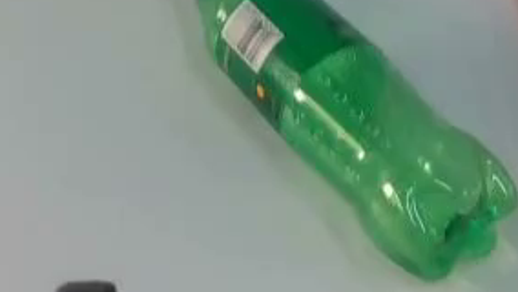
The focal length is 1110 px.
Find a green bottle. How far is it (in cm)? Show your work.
Pixel: (429, 194)
Edges: (285, 140), (377, 48)
Size in the image = √((377 - 285)² + (140 - 48)²) = 130 px
Actual size ≈ 6.0 cm
Distance from the camera = focal length · actual size / size in the image = 1110 · 6.0 / 130 = 51.2 cm
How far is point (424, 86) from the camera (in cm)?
57.1
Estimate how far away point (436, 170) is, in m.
0.474
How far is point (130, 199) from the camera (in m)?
0.537
